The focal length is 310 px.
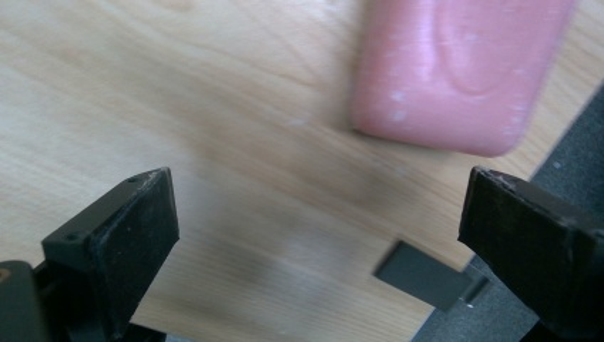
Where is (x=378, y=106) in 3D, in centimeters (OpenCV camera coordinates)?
(2.2, -1.8, 8.7)

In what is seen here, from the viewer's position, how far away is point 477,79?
0.281 feet

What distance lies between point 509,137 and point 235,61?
90mm

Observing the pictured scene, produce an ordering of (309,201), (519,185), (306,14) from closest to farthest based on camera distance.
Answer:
(519,185), (306,14), (309,201)

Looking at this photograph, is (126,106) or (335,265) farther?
(335,265)

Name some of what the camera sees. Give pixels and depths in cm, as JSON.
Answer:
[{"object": "counter", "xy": [143, 86], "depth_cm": 10.3}, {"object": "pink soap bar", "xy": [456, 70], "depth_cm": 8.4}]

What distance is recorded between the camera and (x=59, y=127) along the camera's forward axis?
0.339ft

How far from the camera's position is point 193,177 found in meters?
0.11

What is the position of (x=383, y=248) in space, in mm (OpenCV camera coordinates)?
(36, 34, 133)

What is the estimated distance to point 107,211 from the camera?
6.3cm

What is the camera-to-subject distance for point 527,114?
91 millimetres

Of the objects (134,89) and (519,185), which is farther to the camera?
(134,89)

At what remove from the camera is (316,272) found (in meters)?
0.13

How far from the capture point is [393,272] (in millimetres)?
134

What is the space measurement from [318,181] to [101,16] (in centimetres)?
9.0

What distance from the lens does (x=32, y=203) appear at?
0.11m

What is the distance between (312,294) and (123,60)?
0.12 meters

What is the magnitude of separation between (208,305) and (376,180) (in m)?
0.09
